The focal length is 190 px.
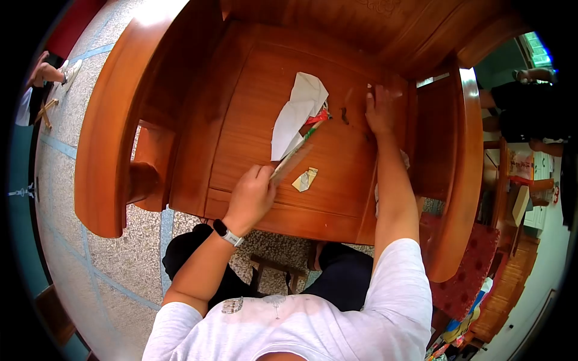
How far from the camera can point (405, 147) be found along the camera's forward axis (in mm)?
450

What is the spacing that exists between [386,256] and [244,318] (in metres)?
0.233

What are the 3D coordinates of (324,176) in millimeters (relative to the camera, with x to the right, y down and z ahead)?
(73, -15, 425)

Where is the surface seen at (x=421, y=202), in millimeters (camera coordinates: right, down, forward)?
(386, 59, 456)

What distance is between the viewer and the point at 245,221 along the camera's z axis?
319 mm

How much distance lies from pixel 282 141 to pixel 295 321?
1.088 ft

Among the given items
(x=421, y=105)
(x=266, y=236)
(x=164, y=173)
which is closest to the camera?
(x=164, y=173)

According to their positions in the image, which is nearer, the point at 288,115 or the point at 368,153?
the point at 288,115

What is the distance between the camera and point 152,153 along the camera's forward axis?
12.52 inches

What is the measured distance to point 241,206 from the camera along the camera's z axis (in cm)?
32.0

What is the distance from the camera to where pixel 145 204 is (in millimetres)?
326

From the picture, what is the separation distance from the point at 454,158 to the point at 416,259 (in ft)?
0.814

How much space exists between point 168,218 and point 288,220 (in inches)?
25.69

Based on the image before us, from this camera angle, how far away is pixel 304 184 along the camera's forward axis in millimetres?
413

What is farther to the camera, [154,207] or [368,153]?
[368,153]

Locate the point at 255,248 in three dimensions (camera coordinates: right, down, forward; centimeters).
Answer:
(-17.1, 30.4, 80.7)

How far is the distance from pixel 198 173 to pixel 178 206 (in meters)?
0.093

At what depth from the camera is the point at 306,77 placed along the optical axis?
15.08 inches

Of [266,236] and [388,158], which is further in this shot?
[266,236]

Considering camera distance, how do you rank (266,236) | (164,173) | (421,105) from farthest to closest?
(266,236) → (421,105) → (164,173)

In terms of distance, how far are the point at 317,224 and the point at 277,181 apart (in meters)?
0.141

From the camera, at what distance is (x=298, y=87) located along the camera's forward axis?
0.385 metres

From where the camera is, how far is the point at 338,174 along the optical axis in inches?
16.96
